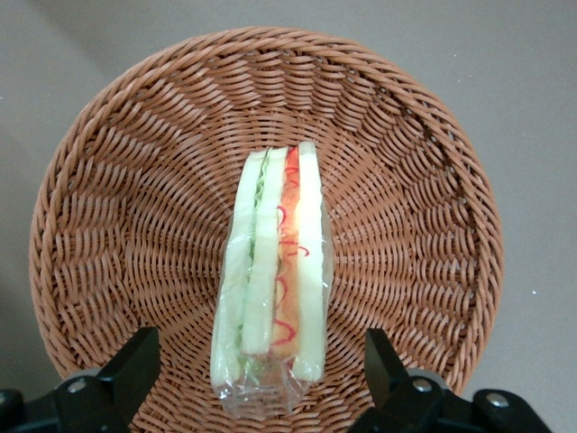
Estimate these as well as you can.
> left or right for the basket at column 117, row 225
left
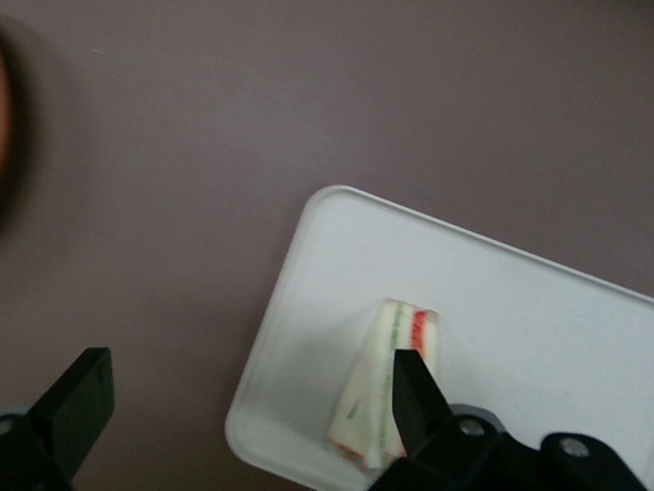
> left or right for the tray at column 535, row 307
right
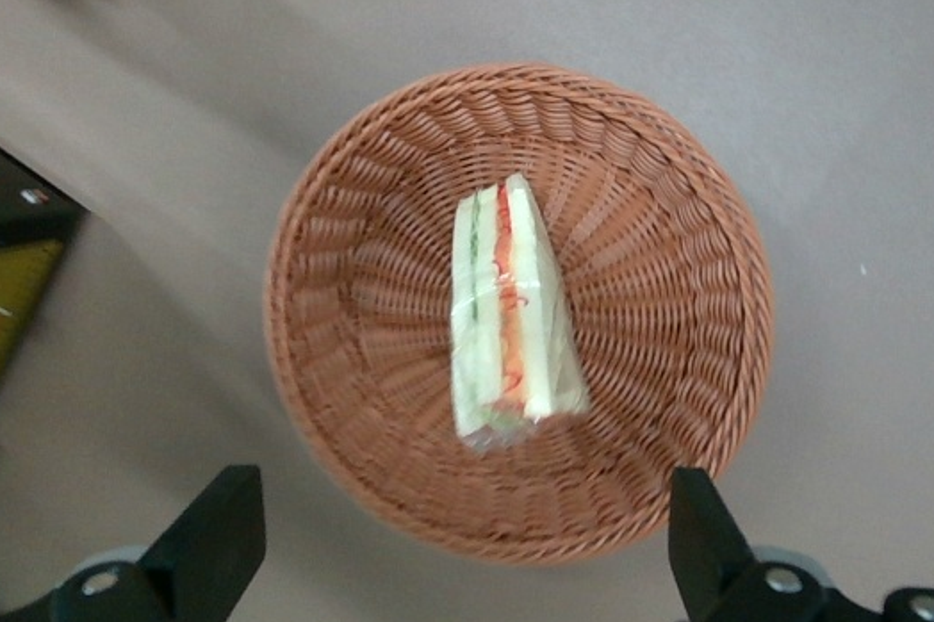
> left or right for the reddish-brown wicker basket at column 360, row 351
left
